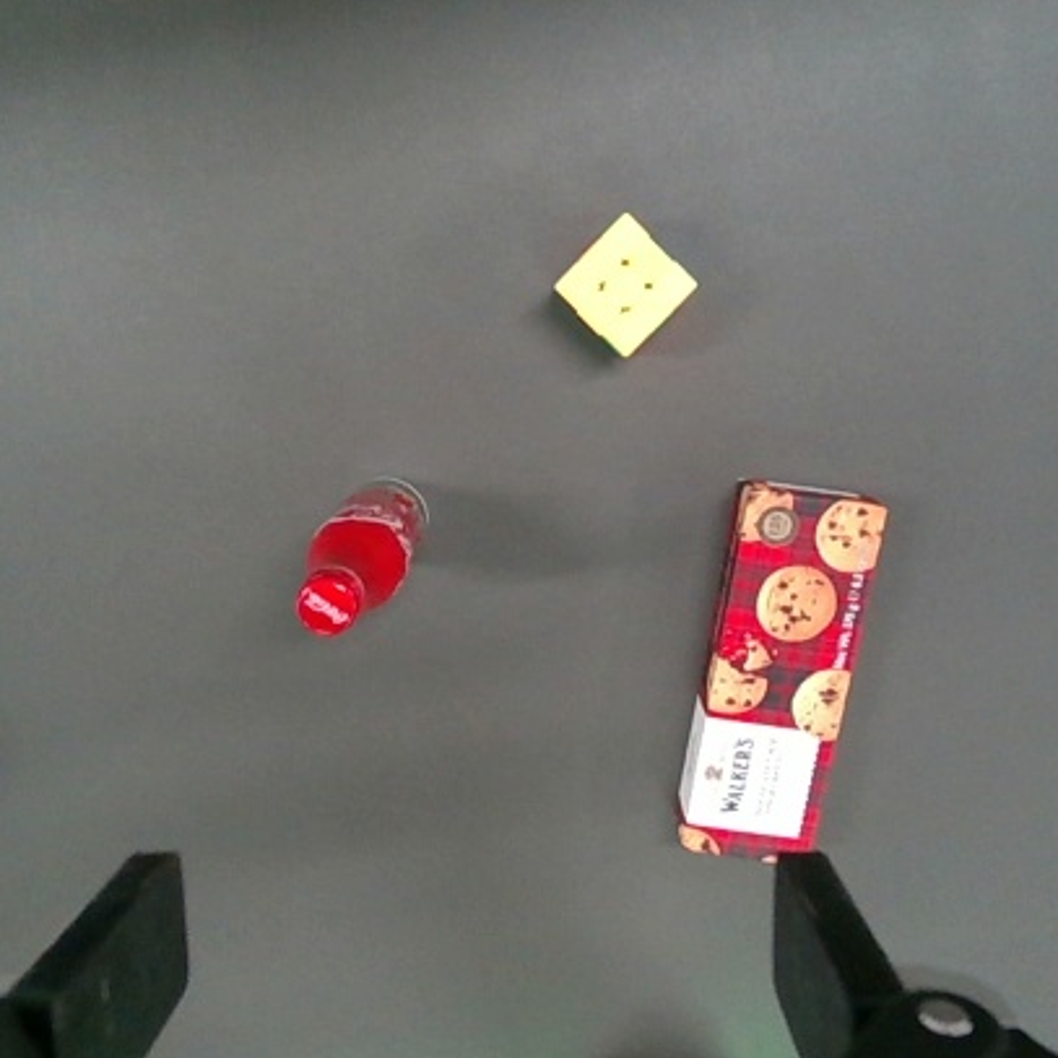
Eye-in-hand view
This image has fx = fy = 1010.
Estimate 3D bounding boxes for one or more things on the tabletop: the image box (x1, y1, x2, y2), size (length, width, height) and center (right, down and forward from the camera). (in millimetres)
1. red bottle: [296, 478, 426, 637], [45, 40, 186], [-83, 6, 540] mm

